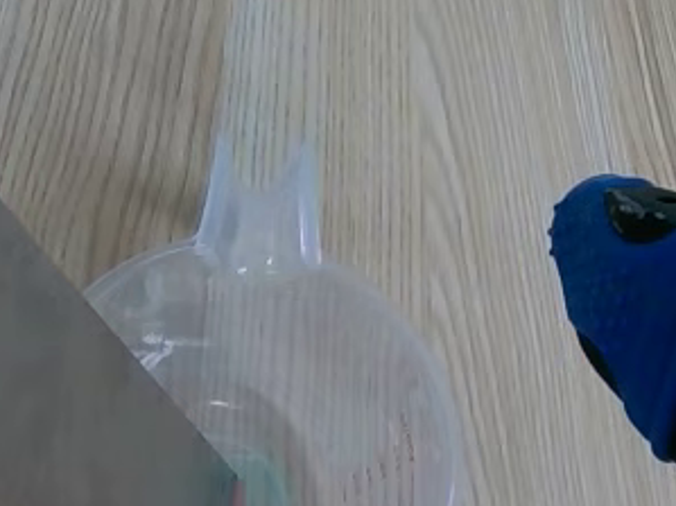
How far does the spot at (x=507, y=373) lie from the point of view of this shot? 303 mm
Find the depth of the spot at (x=353, y=84). 341 mm
What's the distance from my viewpoint to the spot at (x=109, y=245)? 294 mm
What's the z-distance of the spot at (x=315, y=73) from the camera? 339 mm
From this vantage point, how far off is the spot at (x=521, y=1)? 375 mm
What distance separates the spot at (x=55, y=12) from the camera? 328 mm
